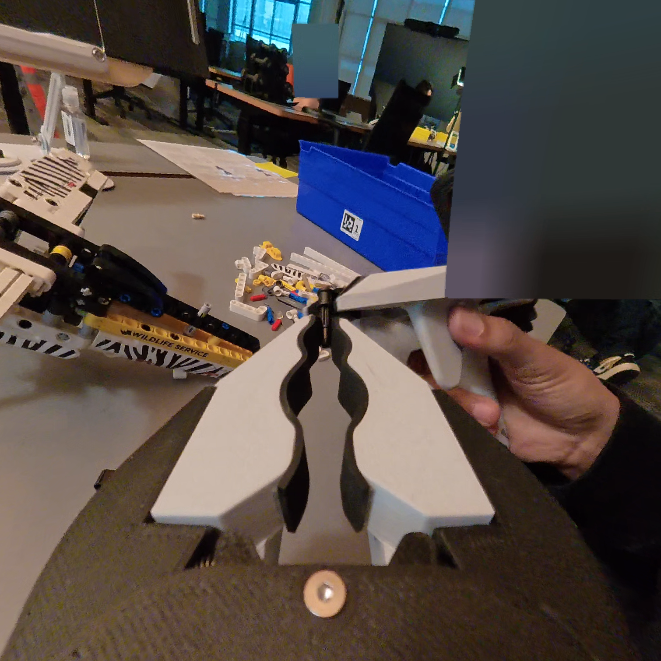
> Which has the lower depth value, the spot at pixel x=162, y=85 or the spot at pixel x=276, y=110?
The spot at pixel x=276, y=110
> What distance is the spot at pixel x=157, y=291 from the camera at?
8.0 inches
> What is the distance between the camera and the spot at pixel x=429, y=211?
16.2 inches
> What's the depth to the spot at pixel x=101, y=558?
2.2 inches
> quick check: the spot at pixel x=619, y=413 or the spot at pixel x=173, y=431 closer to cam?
The spot at pixel x=173, y=431
